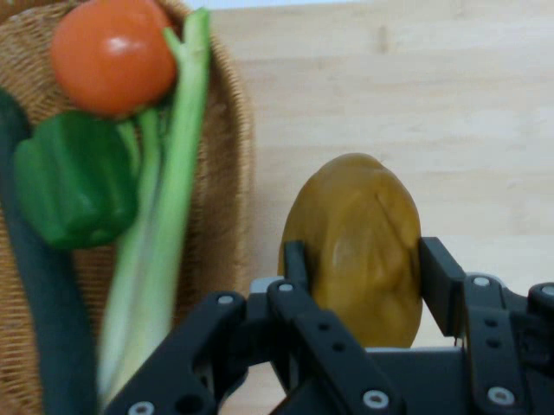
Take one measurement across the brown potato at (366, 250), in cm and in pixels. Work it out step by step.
True size ≈ 5.0 cm
Edge pixels: (280, 250), (418, 250)
Size in the image = 418 - 280 = 138 px
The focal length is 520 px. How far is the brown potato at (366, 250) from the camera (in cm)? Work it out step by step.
Distance from the camera = focal length × true size / size in the image = 520 × 5.0 / 138 = 18.8 cm
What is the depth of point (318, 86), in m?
0.41
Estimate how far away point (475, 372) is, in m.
0.10
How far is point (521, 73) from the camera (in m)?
0.40
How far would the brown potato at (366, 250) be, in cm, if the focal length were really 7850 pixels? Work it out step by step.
Distance from the camera = focal length × true size / size in the image = 7850 × 5.0 / 138 = 284.4 cm
